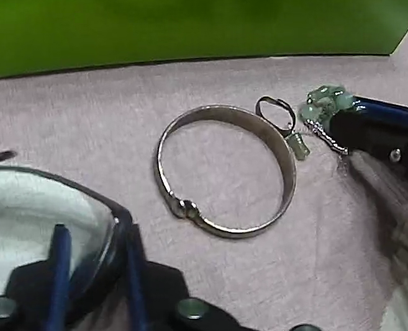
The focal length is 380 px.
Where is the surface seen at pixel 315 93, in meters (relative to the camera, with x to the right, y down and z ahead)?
(0.062, -0.037, 0.199)

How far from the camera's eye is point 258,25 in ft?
0.593

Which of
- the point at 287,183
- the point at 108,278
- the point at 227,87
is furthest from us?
the point at 227,87

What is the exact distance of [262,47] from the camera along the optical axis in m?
0.199

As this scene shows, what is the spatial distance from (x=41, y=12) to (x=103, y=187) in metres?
0.073

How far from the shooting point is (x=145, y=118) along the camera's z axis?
16.2cm

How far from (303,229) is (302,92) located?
80 millimetres

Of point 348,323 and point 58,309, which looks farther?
point 348,323

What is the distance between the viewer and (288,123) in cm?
18.7

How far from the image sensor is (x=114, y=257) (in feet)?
0.392

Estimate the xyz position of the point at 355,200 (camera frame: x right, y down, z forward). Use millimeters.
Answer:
(75, 17, 176)

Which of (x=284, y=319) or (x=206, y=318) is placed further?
(x=284, y=319)

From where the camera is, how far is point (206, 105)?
0.581 ft

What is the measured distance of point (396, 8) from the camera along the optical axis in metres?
0.209

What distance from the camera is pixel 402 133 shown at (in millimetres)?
156

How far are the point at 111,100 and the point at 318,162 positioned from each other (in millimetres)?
102

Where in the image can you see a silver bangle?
(226, 173)

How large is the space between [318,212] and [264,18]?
0.310ft
